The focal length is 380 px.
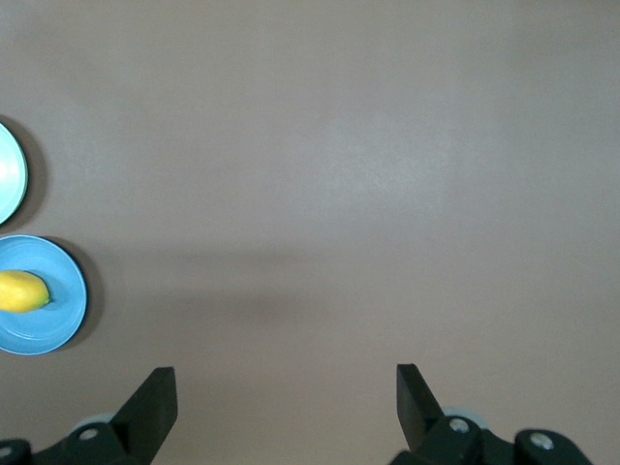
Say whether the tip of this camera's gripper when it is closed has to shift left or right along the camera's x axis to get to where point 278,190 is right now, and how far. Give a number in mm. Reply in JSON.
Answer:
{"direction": "left", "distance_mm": 44}

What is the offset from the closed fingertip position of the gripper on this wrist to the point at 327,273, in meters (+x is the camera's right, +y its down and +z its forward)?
(0.036, 0.005, 0.447)

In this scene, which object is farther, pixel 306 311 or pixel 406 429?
pixel 306 311

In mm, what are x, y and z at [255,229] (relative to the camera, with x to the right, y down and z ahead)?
(-92, -8, 608)

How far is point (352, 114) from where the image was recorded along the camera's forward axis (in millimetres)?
589

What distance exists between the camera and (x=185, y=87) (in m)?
0.592

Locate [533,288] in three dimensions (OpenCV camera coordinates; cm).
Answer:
(35.9, 8.8, 60.4)

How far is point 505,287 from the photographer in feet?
1.985

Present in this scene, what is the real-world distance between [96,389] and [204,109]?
1.667 feet

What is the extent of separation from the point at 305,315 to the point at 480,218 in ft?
1.060

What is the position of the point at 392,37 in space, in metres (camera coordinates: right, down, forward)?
(0.125, -0.306, 0.578)

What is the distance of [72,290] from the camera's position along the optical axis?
0.615 m

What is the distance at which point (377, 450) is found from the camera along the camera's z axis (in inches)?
24.93

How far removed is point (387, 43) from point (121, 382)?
70.9 cm

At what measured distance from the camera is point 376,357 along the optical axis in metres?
0.620

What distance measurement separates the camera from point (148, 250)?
61.5 cm

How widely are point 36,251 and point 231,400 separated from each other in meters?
0.407

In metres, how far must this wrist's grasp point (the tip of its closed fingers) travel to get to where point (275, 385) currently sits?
0.506

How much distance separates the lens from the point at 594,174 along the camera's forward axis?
58.7 cm

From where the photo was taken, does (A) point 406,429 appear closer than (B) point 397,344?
Yes

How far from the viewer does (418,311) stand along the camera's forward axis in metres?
0.612

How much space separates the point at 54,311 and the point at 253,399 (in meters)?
0.364

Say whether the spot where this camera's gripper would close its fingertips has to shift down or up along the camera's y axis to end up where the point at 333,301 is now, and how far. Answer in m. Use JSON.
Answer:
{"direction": "down", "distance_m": 0.051}

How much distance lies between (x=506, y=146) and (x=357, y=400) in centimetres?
47.8
